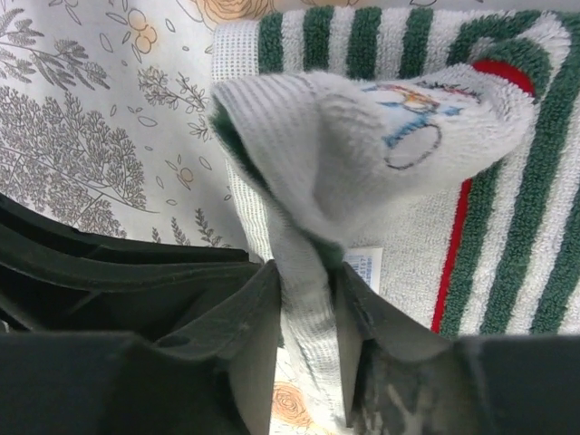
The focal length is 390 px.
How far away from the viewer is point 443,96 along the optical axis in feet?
0.37

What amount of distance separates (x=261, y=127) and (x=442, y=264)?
0.09m

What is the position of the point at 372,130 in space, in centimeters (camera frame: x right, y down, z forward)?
(2.3, -2.4, 10.8)

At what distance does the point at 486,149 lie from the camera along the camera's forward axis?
11.4 centimetres

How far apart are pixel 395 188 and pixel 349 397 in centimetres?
6.1

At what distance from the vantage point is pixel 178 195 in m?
0.21

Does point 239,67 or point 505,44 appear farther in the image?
point 239,67

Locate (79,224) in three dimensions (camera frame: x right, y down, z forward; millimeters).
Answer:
(-133, 4, 255)

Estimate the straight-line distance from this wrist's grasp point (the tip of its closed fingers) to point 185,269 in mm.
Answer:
49

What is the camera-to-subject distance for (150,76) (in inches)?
7.36

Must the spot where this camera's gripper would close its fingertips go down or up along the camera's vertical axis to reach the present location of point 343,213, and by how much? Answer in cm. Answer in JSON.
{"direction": "up", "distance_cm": 2.0}

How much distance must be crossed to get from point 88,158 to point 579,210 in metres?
0.23

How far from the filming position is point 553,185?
123 millimetres

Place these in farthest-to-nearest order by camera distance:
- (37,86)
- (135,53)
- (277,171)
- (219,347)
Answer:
(37,86), (135,53), (277,171), (219,347)

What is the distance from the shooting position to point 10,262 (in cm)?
11.2

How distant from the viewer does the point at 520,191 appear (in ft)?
0.42

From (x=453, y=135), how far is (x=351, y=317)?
0.195ft

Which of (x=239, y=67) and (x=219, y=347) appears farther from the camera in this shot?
(x=239, y=67)

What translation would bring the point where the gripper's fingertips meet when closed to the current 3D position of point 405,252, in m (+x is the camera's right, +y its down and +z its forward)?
(0.038, -0.006, 0.001)

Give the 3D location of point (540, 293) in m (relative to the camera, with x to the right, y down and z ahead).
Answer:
(0.092, 0.028, 0.139)

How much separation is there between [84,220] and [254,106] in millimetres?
192

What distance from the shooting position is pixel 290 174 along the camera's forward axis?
112mm

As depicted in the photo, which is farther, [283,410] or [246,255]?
[283,410]

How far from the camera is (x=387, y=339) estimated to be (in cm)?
7.4

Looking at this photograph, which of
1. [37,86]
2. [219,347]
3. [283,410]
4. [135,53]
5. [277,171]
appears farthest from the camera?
[283,410]

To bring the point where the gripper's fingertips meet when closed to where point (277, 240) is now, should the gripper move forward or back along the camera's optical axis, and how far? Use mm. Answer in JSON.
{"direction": "back", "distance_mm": 21}

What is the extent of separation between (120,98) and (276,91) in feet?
0.42
